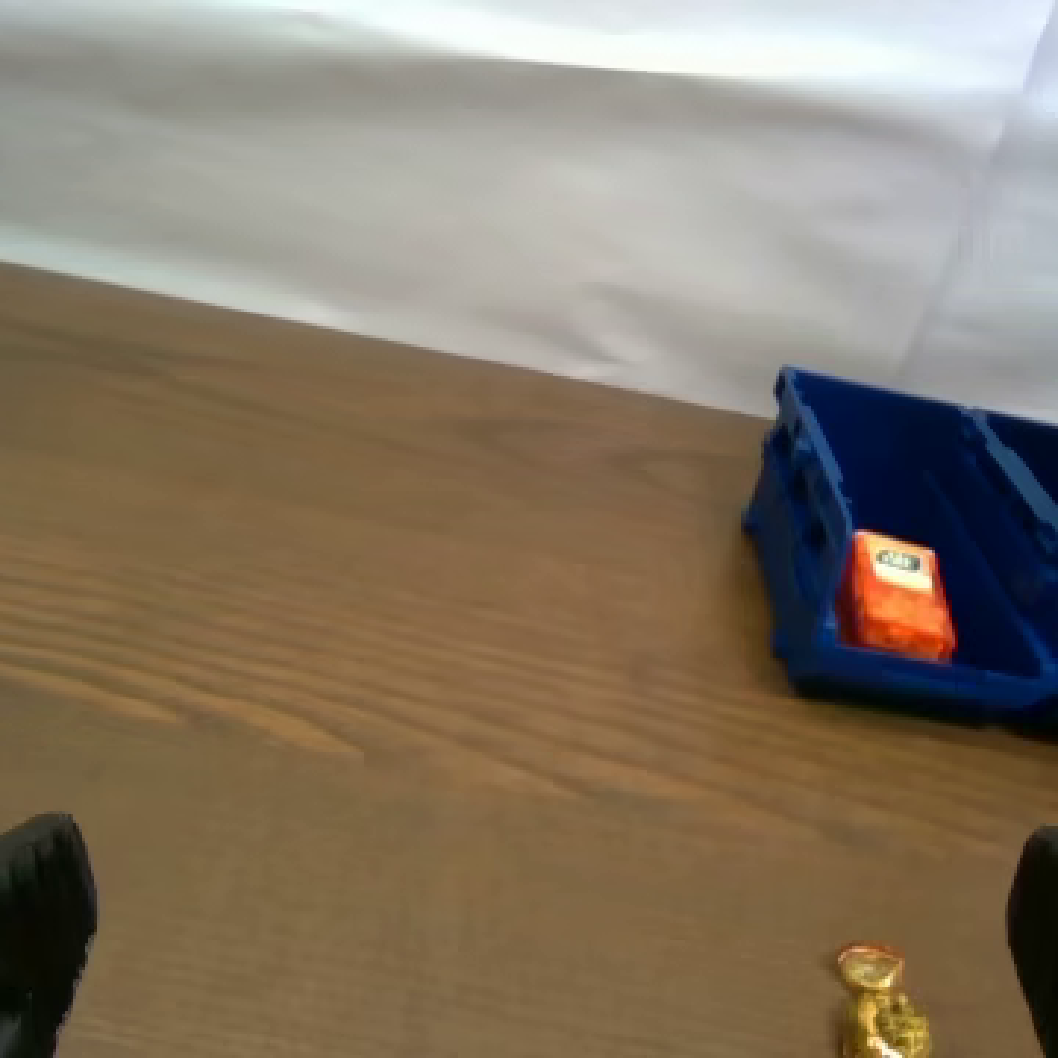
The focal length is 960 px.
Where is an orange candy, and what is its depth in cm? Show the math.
Position in the image: (894, 612)
Endpoints: (846, 584), (949, 608)
Apparent span = sqrt((949 - 846)**2 + (608 - 584)**2) = 106 px
Actual span ~ 4.2 cm
Depth = focal length * actual span / apparent span = 960 * 4.2 / 106 = 38.0 cm
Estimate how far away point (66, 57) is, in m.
0.552
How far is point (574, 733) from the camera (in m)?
0.349
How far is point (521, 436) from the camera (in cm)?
53.9
